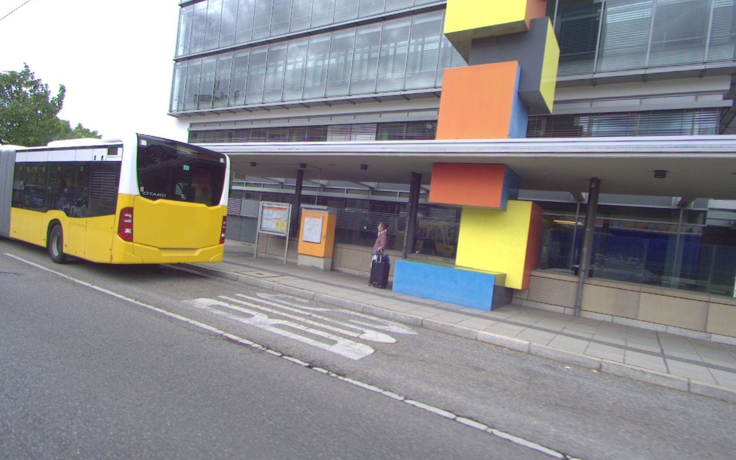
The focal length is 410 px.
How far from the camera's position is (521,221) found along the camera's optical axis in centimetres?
967

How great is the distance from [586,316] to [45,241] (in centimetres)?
1356

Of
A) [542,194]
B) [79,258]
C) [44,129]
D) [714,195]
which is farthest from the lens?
[44,129]

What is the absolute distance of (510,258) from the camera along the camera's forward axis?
9743 millimetres

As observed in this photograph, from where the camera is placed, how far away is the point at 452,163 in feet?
32.4

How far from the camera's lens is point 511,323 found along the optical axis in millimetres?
7878

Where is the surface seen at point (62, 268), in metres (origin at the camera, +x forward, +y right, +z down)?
(9.54, -7.20, 0.88)

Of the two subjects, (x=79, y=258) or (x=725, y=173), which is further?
(x=79, y=258)

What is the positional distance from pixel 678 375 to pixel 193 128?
25154mm

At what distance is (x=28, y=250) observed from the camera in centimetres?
1192

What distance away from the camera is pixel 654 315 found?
29.3 feet

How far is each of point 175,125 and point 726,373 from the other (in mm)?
27628

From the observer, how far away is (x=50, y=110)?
21.7 metres

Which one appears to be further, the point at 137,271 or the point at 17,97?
the point at 17,97

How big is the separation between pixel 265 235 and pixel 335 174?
352 cm

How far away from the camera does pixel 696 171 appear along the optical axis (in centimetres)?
775

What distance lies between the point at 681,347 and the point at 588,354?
262 cm

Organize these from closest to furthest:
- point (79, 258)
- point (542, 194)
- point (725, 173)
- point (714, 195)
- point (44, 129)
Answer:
point (725, 173) → point (79, 258) → point (714, 195) → point (542, 194) → point (44, 129)

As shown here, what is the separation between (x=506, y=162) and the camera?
9129 millimetres

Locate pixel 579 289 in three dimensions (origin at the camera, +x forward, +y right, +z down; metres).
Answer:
(9.59, 4.99, 1.34)

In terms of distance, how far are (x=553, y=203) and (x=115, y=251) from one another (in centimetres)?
1416

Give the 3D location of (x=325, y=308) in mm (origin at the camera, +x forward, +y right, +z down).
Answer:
(8140, -864, 1520)
